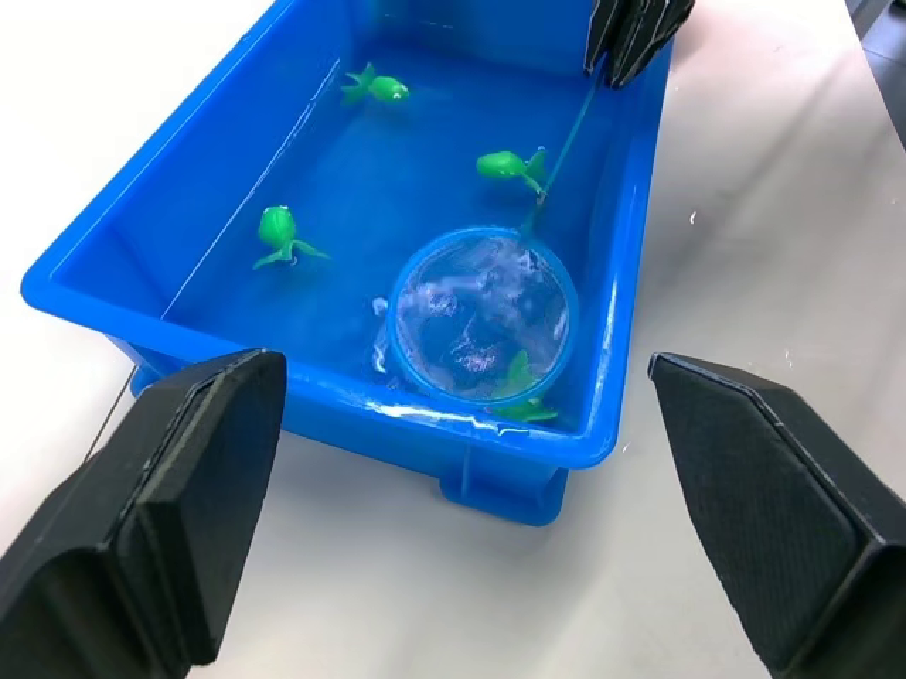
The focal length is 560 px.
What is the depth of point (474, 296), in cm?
22.2
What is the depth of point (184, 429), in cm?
6.6
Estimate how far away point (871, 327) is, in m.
0.26
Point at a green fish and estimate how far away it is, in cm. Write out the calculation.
Position in the image: (278, 225)
Edges: (282, 206), (291, 261)
Span in pixels = √((291 - 282)² + (261 - 206)²) = 56 px
True span ≈ 2.5 cm
Distance = focal length · true span / span in pixels = 560 · 2.5 / 56 = 25.0 cm
